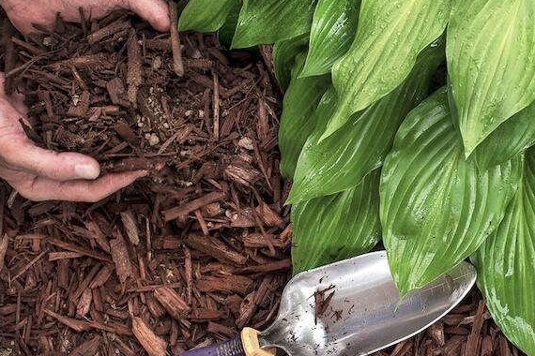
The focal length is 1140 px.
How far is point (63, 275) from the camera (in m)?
1.03
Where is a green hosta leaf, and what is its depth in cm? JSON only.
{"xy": [436, 196], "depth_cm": 92.1}
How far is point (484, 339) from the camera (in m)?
0.99
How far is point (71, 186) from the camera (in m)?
0.98
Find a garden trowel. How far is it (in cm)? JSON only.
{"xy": [318, 324], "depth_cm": 96.2}
